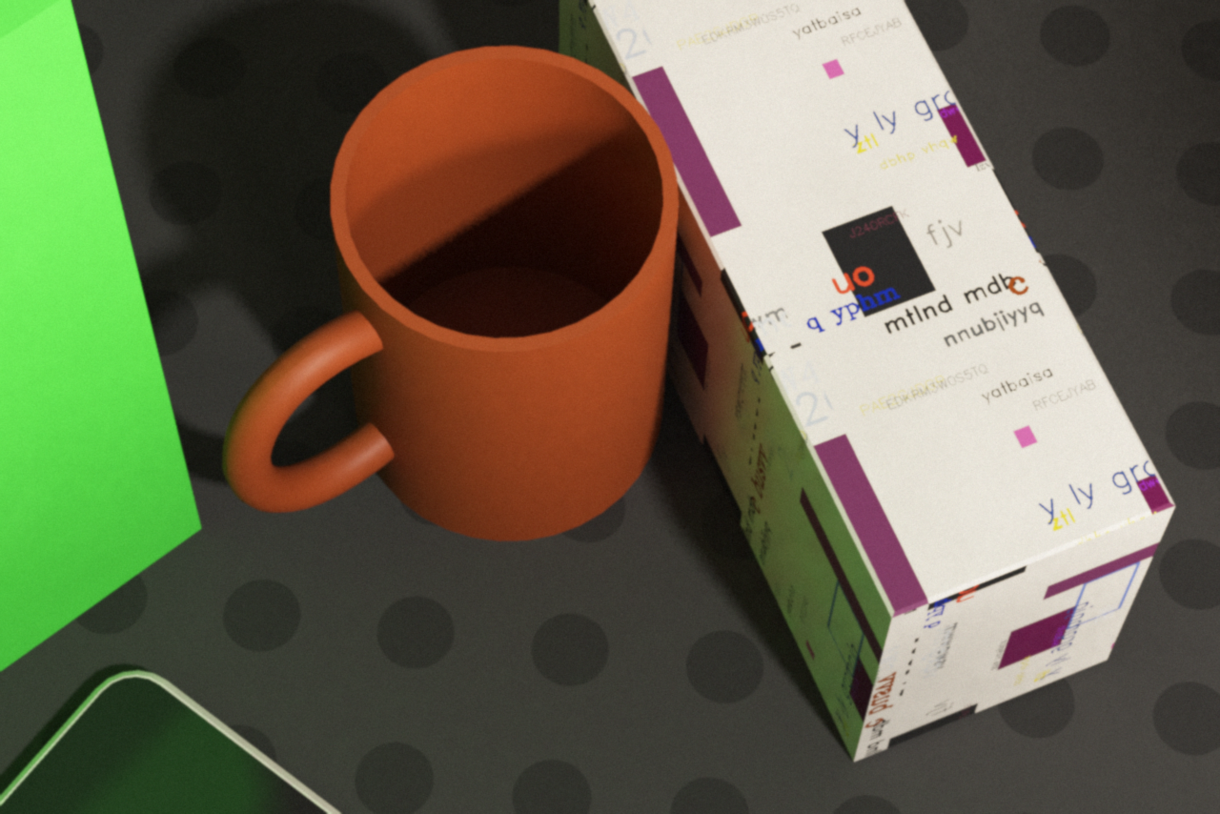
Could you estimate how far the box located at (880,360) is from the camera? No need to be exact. Around 64cm
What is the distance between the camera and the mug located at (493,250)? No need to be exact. Around 73cm
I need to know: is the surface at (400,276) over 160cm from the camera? No
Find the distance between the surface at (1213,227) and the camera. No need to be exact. Around 75cm
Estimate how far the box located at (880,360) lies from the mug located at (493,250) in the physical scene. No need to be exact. Around 13cm
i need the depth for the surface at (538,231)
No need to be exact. Around 73cm
